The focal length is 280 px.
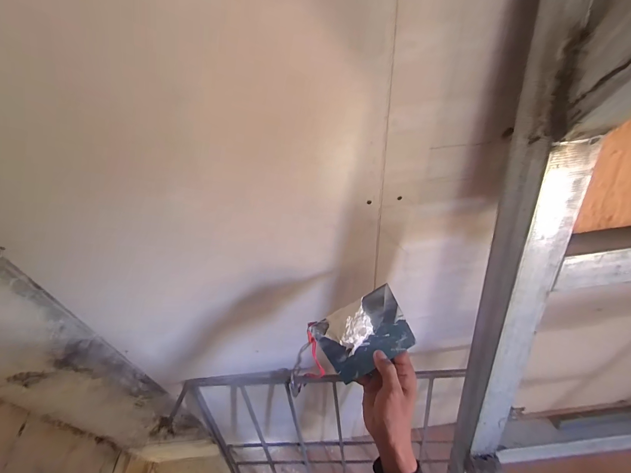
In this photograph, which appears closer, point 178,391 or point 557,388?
point 178,391

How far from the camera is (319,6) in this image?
27.2 centimetres

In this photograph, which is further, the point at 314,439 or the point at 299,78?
the point at 314,439

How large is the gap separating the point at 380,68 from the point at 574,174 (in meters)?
0.219

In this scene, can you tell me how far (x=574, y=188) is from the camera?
0.872 feet

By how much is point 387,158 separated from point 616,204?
0.258 metres

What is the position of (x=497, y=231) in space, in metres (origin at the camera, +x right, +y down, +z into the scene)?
(0.217, -0.006, 0.329)

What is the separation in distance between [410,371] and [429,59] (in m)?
0.400

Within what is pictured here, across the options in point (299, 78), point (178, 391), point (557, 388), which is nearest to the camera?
point (299, 78)

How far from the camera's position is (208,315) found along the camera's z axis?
0.601 m

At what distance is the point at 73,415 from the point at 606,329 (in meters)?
1.678

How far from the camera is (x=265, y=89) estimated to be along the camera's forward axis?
1.045ft

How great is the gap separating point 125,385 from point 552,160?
1003 millimetres

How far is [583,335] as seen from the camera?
96.5cm

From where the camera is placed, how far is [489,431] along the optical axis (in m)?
0.474

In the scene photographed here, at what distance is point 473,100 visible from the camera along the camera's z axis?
1.110ft

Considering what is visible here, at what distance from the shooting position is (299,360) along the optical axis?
0.750m

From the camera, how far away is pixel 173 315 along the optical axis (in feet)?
1.909

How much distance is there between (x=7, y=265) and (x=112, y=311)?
0.177 meters

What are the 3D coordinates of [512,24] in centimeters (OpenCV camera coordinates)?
(20.5, -22.1, 28.8)

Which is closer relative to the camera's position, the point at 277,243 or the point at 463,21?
the point at 463,21

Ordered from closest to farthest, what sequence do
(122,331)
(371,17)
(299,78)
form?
1. (371,17)
2. (299,78)
3. (122,331)

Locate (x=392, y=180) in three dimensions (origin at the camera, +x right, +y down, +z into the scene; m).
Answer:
(0.113, -0.082, 0.404)
